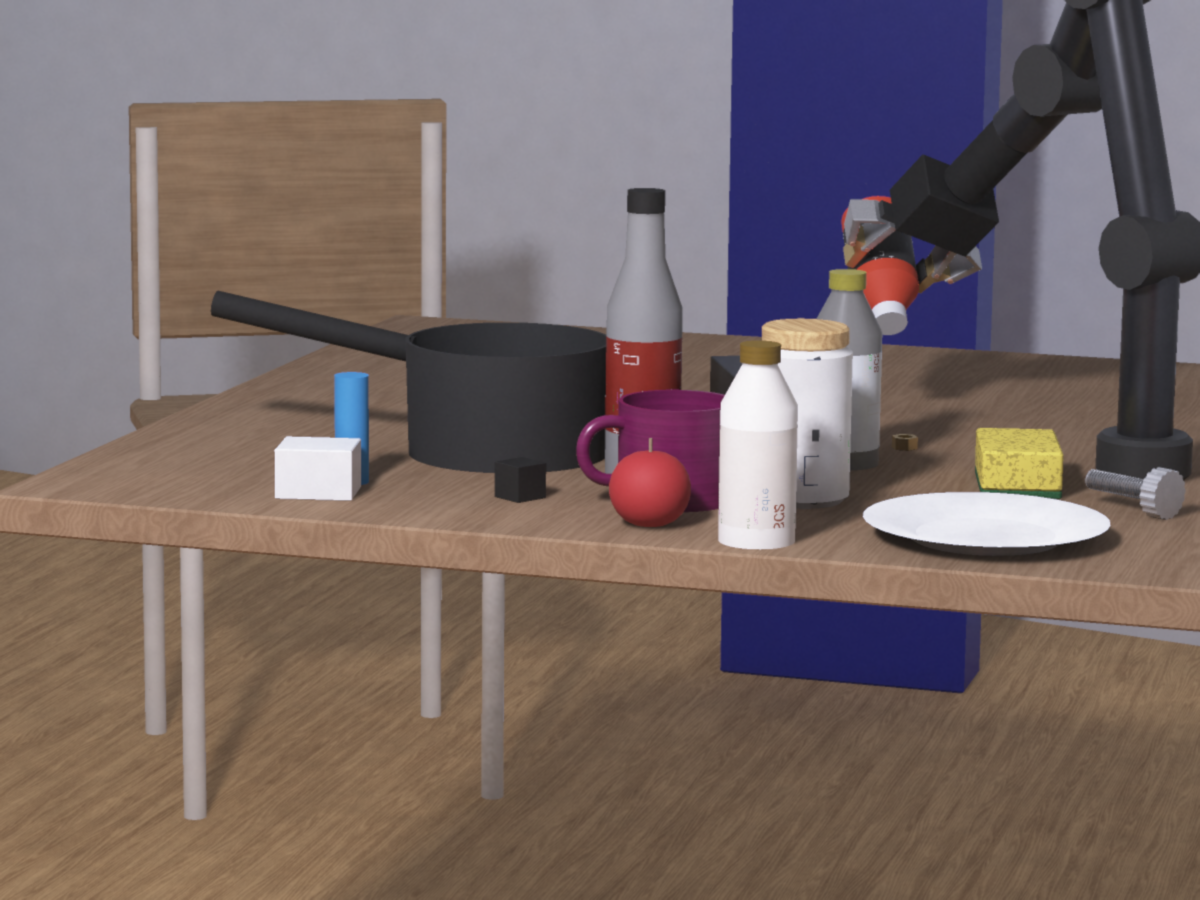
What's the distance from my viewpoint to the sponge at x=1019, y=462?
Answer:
2.62 meters
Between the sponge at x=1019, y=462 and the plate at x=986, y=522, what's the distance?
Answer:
0.11 meters
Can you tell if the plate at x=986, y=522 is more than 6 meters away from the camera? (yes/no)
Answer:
no
